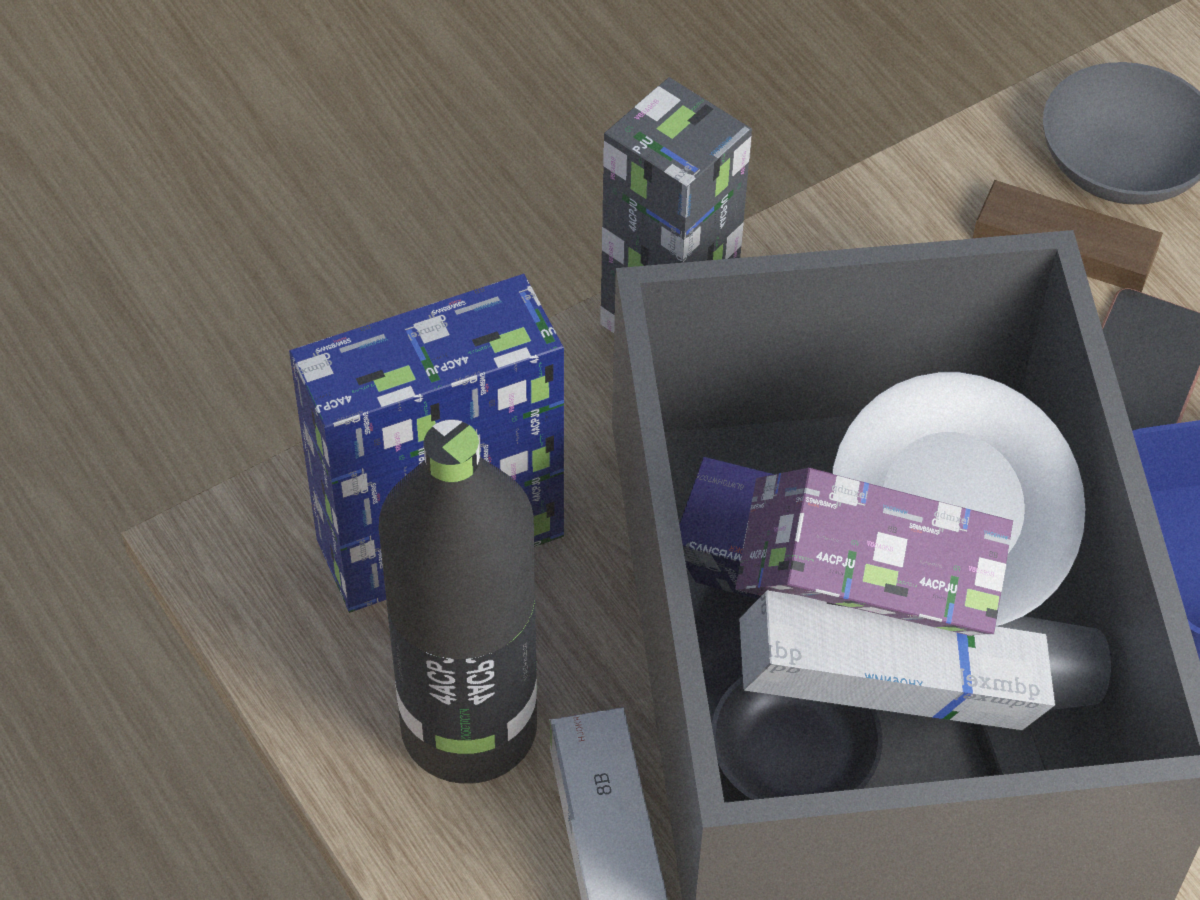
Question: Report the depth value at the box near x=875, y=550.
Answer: around 4.7 feet

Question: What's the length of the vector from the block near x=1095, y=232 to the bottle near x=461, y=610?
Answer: around 2.1 feet

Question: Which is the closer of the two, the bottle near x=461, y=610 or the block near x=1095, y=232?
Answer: the bottle

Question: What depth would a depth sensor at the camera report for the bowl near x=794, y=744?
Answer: around 5.3 feet

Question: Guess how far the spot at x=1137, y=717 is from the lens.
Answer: around 5.1 feet

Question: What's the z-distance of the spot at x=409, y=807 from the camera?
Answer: around 5.2 feet

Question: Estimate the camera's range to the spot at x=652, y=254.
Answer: around 5.6 feet

